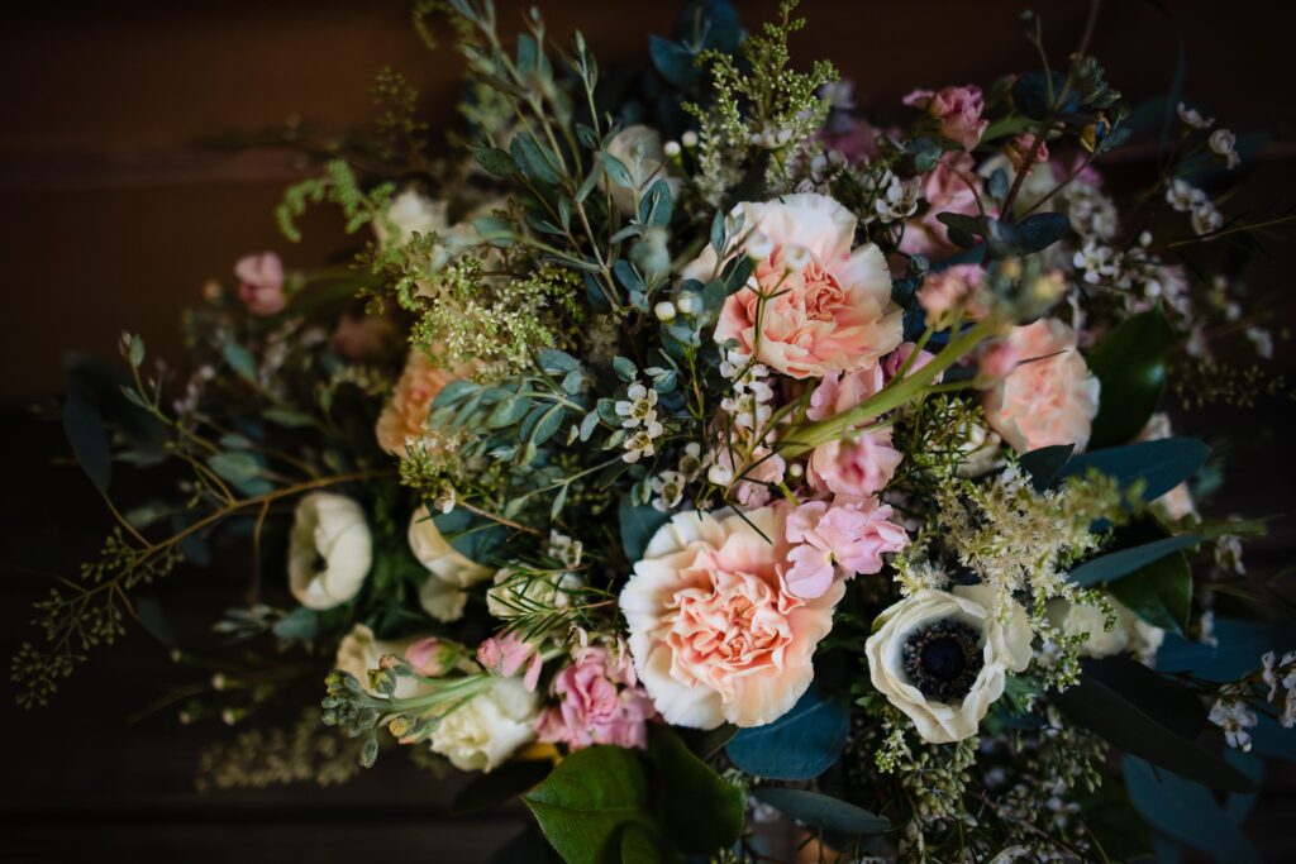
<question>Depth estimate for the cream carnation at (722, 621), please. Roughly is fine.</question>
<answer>39 cm.</answer>
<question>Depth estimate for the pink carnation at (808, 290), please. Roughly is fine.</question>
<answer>38 cm.</answer>
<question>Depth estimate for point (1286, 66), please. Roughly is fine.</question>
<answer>56 cm.</answer>
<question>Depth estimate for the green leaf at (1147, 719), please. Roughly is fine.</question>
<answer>40 cm.</answer>
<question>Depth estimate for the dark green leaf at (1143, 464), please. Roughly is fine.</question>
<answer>42 cm.</answer>
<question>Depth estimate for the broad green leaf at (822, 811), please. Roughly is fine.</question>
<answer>42 cm.</answer>
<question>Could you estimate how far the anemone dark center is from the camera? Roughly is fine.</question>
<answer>41 cm.</answer>
